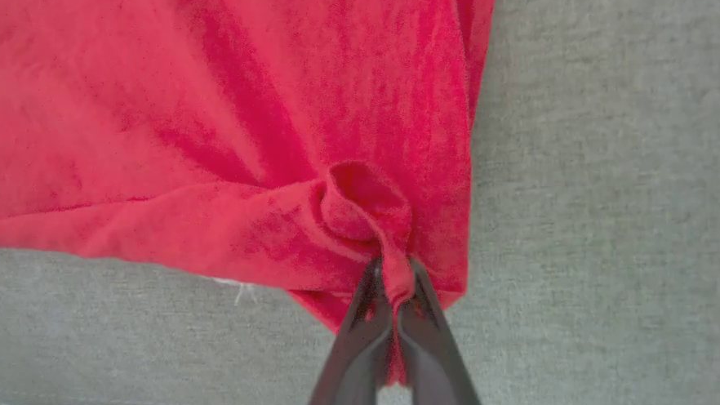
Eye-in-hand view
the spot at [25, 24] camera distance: 15.7 cm
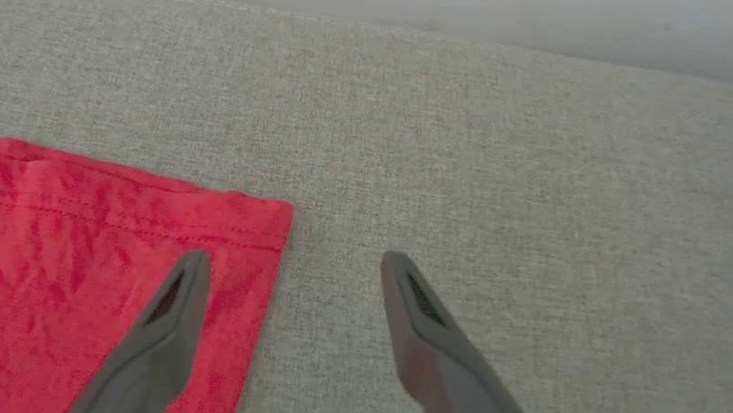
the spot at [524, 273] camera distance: 18.4 cm
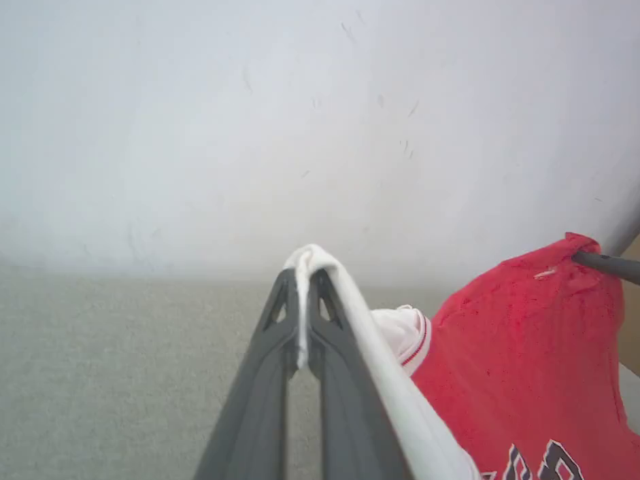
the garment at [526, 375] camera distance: 29.6 cm
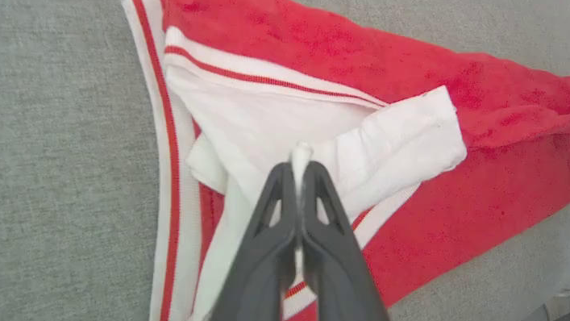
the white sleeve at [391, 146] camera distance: 15.5 cm
